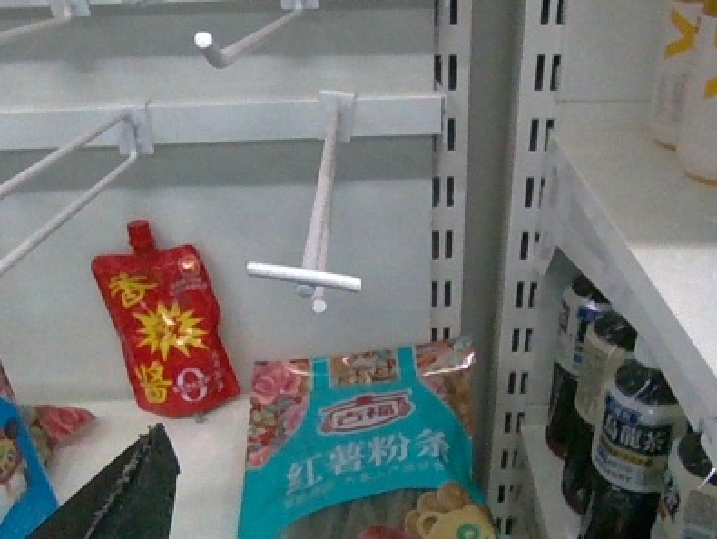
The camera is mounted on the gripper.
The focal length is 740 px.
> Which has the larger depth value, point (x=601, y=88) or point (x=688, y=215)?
Point (x=601, y=88)
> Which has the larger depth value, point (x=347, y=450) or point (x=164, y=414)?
Point (x=164, y=414)
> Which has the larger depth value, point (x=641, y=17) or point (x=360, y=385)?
Point (x=360, y=385)
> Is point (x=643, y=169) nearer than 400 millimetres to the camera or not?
No
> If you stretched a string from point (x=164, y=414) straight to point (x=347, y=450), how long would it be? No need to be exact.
196 millimetres
